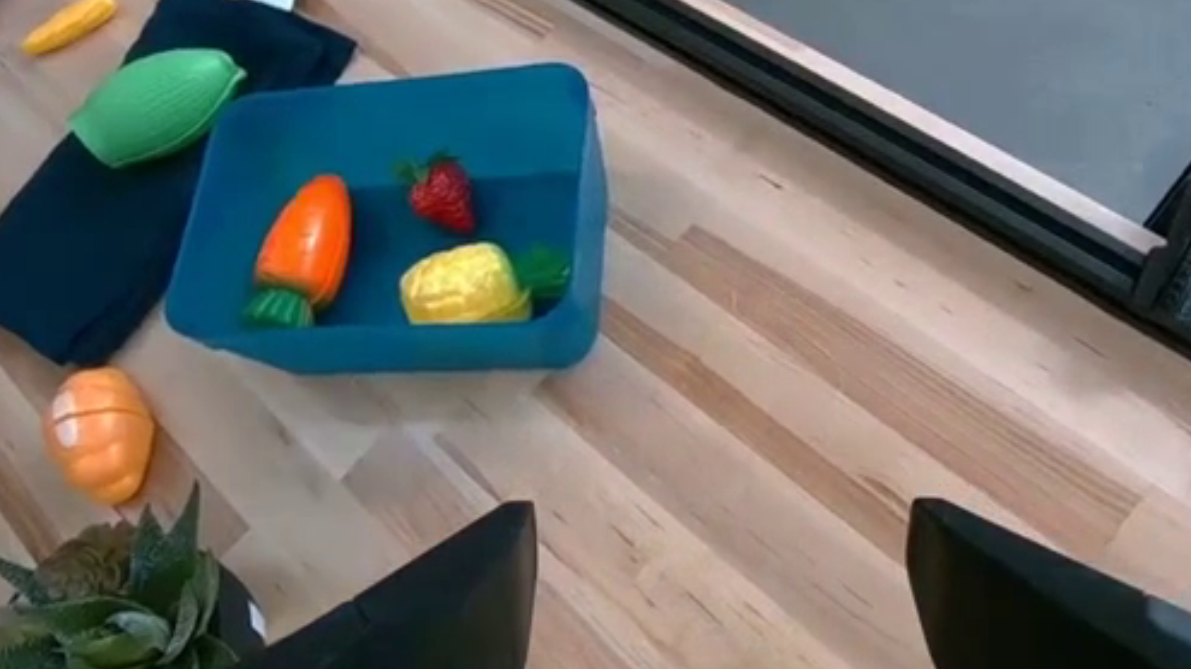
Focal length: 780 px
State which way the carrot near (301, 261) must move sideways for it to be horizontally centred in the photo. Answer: Right
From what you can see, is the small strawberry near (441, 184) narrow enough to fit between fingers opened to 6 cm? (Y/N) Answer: Y
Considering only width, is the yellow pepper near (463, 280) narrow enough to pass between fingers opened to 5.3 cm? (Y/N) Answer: Y
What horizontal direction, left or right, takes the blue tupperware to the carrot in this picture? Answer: Left
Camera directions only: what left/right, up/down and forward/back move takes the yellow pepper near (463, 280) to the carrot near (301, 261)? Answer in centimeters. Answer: 8.7 cm to the left, 1.5 cm up, 3.7 cm forward
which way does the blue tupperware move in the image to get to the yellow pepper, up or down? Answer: Down
